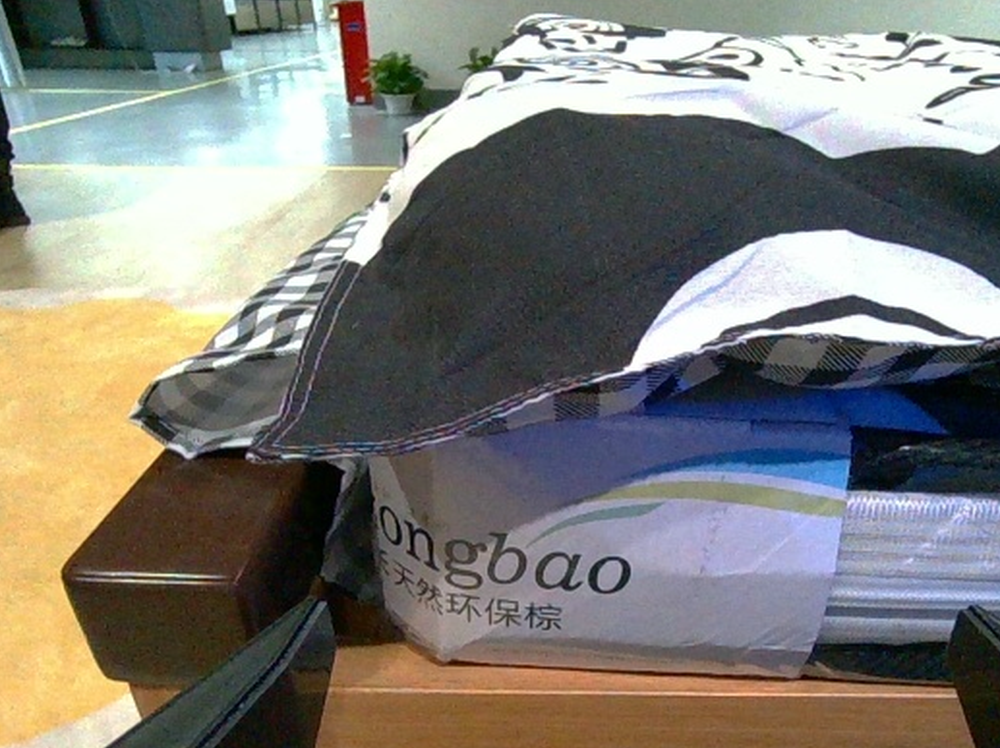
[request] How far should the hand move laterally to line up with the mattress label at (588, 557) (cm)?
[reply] 0.4 cm to the left
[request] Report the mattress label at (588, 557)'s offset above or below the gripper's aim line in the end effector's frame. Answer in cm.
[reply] 4.4 cm down
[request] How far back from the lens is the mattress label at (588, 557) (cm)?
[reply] ~19.0 cm
